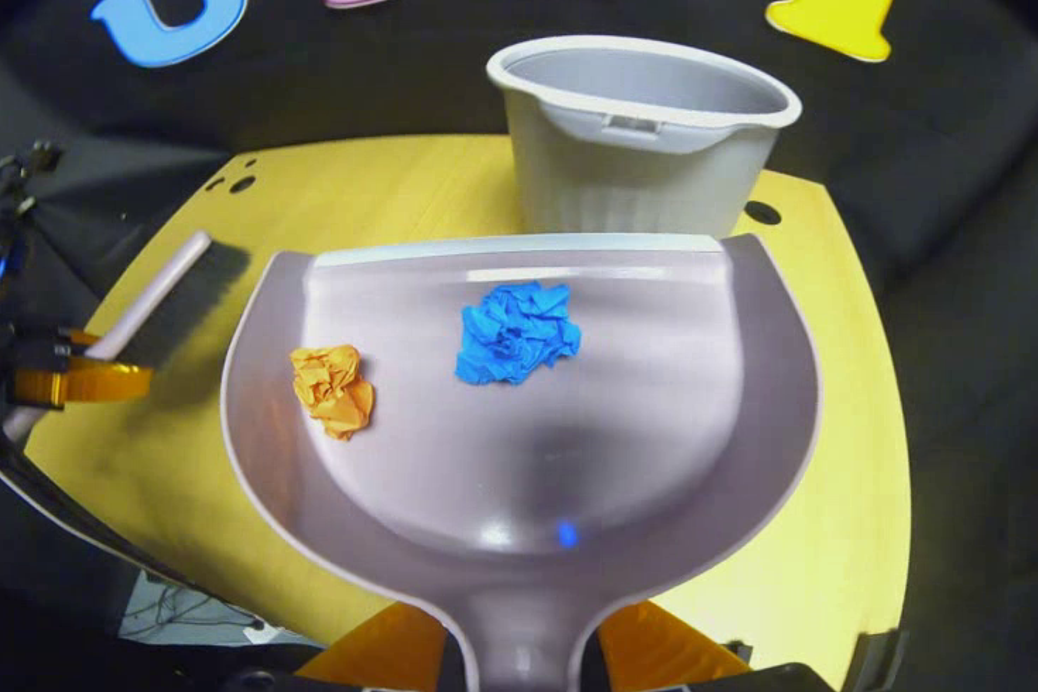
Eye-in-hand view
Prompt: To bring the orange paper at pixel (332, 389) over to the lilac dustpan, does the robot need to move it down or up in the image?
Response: Down.

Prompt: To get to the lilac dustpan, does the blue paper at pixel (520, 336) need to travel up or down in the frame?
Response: Down.

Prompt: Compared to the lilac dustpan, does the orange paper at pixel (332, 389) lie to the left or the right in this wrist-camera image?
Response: Left.

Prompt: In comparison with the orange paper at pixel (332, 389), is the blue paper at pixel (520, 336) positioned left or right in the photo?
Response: Right.

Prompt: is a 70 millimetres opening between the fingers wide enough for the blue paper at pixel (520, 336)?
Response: Yes.

